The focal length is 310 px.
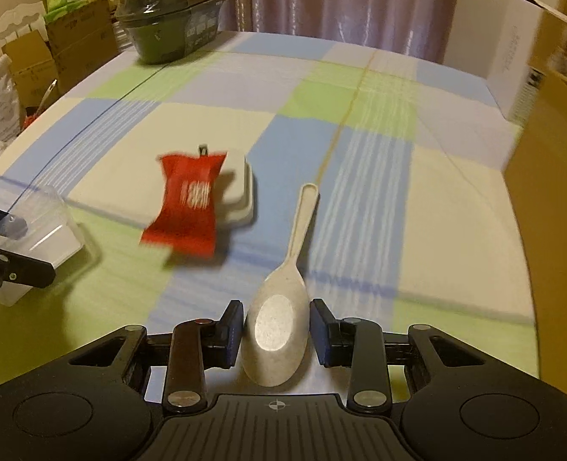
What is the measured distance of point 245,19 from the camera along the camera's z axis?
3.826 feet

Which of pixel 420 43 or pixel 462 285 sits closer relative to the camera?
pixel 462 285

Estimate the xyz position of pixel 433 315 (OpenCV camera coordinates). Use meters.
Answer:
(0.096, 0.054, 0.184)

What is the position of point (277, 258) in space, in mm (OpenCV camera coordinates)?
(-4, 19, 211)

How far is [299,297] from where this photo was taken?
14.5cm

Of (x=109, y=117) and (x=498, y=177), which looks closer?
(x=498, y=177)

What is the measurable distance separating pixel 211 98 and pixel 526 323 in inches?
14.98

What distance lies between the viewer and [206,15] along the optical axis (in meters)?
0.412

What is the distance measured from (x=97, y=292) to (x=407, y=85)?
0.430 metres

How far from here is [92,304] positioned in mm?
184

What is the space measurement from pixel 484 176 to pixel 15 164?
53.2 centimetres

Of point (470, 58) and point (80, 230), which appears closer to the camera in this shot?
point (80, 230)

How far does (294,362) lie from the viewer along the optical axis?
0.133 meters

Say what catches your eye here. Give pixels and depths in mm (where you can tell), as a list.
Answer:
- white carton [511,65]: 321 mm
- open brown cardboard box [566,192]
- cream spoon [303,218]: 212 mm
- checked tablecloth [362,141]: 293 mm
- small white box [241,192]: 213 mm
- clear box [52,226]

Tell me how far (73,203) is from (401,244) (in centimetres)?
27.7

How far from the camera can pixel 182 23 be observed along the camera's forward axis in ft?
1.232

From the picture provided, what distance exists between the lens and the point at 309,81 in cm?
37.2

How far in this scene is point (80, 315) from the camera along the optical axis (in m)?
0.178
